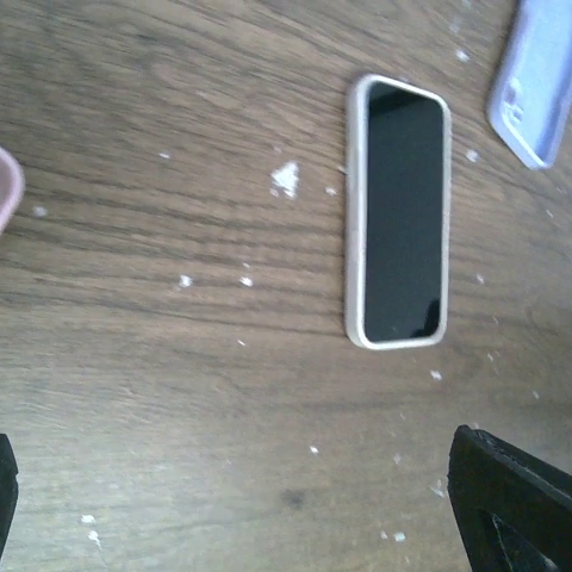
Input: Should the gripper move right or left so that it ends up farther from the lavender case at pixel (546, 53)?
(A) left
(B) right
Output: A
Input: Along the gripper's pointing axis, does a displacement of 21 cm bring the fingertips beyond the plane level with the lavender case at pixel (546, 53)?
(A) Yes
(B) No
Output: B
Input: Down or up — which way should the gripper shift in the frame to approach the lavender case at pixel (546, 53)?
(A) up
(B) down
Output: A
